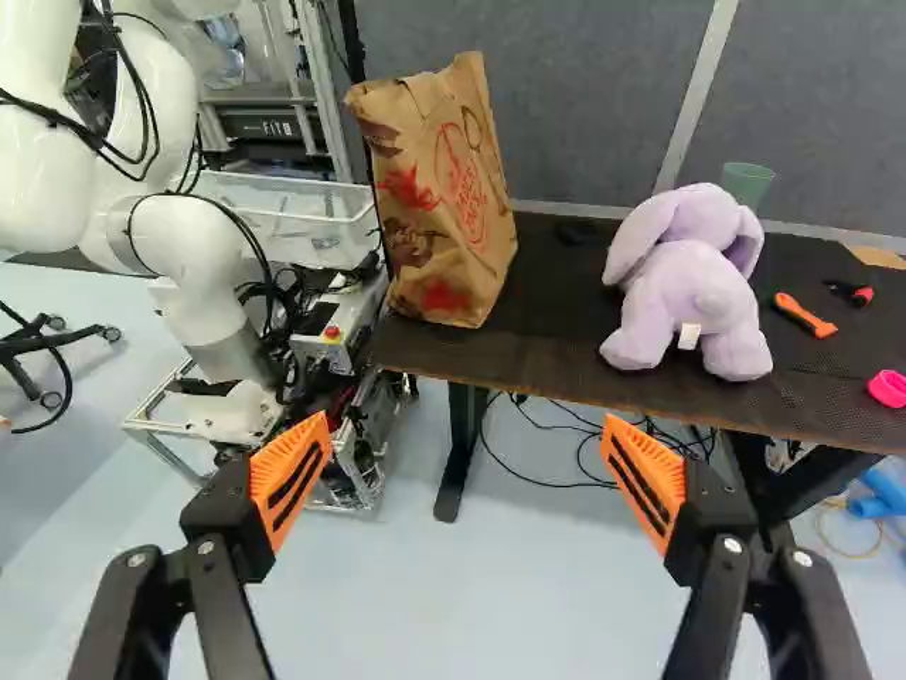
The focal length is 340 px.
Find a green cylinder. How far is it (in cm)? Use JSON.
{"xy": [746, 180], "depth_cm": 63.2}
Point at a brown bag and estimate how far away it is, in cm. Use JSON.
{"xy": [426, 123], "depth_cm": 39.8}
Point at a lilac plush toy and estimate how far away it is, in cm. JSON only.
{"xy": [684, 254], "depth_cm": 46.2}
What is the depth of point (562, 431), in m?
1.143
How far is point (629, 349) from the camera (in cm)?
45.9
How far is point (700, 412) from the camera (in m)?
0.440
